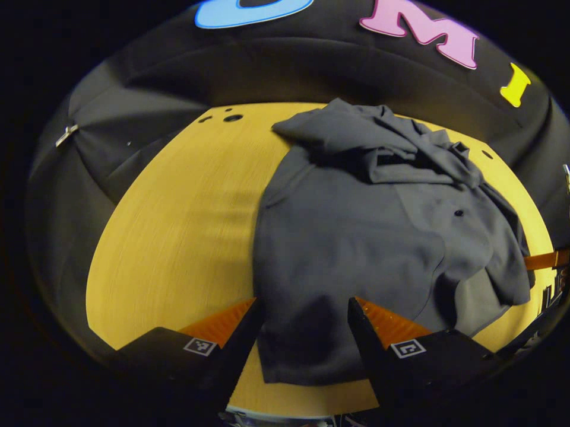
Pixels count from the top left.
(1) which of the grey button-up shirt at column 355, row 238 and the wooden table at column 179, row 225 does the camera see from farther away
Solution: wooden table
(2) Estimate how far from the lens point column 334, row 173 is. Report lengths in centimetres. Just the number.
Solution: 26.2
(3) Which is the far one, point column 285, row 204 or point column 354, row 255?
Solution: point column 285, row 204
